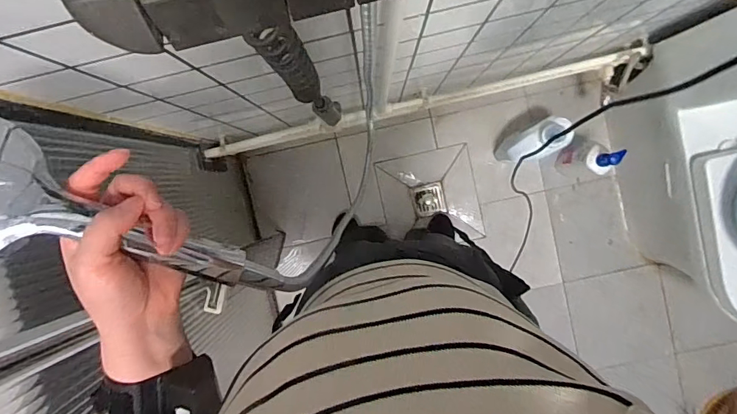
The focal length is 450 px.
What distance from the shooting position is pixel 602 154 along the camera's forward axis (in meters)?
1.135

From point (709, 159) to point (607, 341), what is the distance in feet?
2.077

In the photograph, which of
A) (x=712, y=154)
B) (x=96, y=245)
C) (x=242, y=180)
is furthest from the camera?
(x=242, y=180)

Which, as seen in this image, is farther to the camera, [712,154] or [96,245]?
[712,154]

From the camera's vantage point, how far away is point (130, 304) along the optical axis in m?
0.305

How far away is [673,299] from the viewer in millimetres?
1311

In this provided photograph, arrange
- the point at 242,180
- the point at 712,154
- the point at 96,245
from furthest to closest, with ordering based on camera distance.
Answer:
the point at 242,180 > the point at 712,154 > the point at 96,245

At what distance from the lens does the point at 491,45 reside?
85.5 centimetres

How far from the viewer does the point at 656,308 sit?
4.323 ft

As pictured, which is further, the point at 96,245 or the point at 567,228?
the point at 567,228

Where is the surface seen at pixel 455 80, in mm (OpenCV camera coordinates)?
(215, -313, 1125)

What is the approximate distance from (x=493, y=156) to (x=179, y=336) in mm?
1165

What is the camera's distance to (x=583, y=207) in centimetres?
134.9

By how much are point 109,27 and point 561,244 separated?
1.385m

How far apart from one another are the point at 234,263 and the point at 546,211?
1195 mm

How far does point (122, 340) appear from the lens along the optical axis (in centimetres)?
31.1

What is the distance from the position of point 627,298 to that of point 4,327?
144.2 centimetres

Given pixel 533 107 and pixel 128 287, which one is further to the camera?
pixel 533 107

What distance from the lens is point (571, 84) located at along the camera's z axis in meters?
1.306

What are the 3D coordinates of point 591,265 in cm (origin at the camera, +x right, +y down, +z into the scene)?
(66.6, 17.5, 135.6)

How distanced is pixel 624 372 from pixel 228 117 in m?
1.286

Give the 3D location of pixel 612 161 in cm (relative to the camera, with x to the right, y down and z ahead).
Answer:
(59.4, -11.1, 110.6)

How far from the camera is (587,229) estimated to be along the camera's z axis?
1.356m
